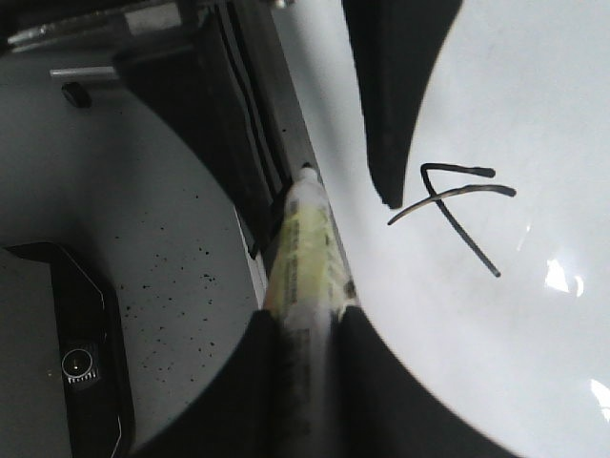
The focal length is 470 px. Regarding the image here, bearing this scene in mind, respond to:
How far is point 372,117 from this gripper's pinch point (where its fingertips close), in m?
0.070

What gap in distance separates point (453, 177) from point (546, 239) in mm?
56

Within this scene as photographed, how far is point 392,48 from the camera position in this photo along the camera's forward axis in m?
0.114

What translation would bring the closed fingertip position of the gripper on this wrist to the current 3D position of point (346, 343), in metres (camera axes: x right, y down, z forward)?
(0.007, -0.006, -0.022)

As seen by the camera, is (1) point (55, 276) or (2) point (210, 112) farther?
(1) point (55, 276)

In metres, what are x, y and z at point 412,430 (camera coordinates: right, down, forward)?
(0.015, 0.030, 0.066)

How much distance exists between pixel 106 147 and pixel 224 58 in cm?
113.0

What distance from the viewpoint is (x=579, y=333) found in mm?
216

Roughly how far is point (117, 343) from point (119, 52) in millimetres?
959

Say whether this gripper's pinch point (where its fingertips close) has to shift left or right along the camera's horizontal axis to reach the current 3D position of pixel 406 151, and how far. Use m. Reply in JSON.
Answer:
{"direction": "right", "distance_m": 0.028}

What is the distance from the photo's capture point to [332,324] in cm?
10.7

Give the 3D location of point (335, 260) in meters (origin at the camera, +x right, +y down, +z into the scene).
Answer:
(0.008, 0.012, 0.131)

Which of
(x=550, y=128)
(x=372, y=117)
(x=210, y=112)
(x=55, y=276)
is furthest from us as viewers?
(x=55, y=276)

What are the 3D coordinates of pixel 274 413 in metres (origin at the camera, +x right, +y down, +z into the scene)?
(-0.006, 0.037, 0.088)

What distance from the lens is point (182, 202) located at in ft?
3.755

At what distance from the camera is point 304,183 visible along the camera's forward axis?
0.156 m

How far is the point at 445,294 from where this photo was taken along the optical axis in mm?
252

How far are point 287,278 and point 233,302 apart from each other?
3.289 ft

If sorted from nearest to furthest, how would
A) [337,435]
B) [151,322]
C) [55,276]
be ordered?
[337,435], [55,276], [151,322]

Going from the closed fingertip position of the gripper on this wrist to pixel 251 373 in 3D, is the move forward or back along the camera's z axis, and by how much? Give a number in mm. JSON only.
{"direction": "back", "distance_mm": 34}

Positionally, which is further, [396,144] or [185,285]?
[185,285]

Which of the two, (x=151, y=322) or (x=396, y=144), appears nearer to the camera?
(x=396, y=144)

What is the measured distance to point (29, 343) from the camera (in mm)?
707

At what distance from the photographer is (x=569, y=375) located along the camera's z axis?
0.217 metres

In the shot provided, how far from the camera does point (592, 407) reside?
211 mm

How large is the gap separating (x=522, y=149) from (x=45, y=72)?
125.5cm

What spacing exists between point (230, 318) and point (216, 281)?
9.0cm
